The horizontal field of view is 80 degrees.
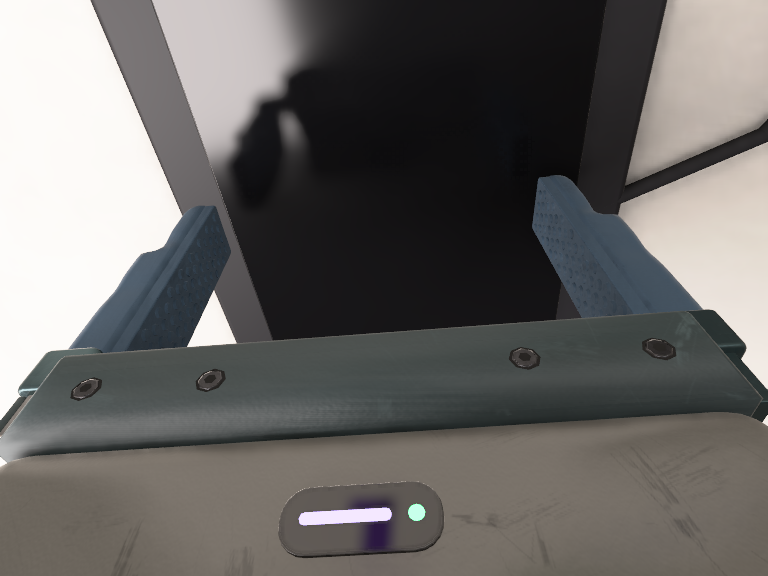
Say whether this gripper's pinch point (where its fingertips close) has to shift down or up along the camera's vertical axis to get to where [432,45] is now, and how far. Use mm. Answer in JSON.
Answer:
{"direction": "up", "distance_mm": 53}

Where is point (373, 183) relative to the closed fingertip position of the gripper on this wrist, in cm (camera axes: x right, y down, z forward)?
(-0.2, -1.5, 1.4)

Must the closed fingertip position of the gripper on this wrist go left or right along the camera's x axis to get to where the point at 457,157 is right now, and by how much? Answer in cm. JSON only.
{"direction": "right", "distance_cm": 3.0}

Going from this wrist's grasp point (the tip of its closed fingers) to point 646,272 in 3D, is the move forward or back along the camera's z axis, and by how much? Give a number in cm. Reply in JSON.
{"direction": "back", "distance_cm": 5.6}

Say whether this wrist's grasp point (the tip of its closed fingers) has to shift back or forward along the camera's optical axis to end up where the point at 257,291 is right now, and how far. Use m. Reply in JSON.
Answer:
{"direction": "forward", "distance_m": 0.046}

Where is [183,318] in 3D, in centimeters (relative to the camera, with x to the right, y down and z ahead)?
(-5.6, 0.9, 12.7)

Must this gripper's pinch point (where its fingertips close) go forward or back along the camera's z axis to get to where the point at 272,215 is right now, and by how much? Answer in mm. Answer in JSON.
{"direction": "forward", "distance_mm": 23}

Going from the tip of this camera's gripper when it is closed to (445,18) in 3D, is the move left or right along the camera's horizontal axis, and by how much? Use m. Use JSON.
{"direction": "right", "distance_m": 0.022}

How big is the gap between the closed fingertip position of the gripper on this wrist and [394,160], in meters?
0.025

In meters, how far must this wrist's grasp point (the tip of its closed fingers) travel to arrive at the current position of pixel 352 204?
0.024

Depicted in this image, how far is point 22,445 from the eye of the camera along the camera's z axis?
0.066m

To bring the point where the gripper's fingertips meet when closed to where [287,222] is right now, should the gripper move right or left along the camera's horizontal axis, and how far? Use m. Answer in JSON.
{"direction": "left", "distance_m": 0.037}

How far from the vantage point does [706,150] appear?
17.6cm

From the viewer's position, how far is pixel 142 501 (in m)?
0.057

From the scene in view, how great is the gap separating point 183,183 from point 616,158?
166 mm

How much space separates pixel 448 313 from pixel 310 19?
13.3 centimetres

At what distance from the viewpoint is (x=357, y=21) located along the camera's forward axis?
0.143 m

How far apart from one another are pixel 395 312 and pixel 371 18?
0.399ft

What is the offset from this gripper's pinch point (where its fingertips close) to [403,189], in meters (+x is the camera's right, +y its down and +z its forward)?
(0.010, -0.013, 0.016)

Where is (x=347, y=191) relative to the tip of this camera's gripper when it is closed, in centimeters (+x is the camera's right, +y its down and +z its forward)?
(-1.2, -1.2, 1.6)
